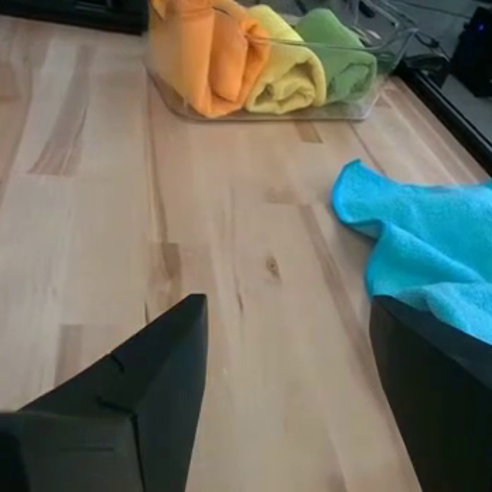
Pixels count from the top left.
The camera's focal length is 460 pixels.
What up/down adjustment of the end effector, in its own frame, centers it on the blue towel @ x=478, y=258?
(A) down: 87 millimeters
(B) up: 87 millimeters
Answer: (A)
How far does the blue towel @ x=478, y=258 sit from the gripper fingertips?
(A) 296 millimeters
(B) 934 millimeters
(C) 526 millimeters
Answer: (A)
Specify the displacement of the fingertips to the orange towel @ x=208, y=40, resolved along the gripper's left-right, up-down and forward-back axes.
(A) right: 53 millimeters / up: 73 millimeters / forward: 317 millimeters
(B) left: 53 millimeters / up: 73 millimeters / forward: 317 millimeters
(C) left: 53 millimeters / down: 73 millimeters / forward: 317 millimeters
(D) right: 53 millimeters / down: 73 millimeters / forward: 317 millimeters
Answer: (B)
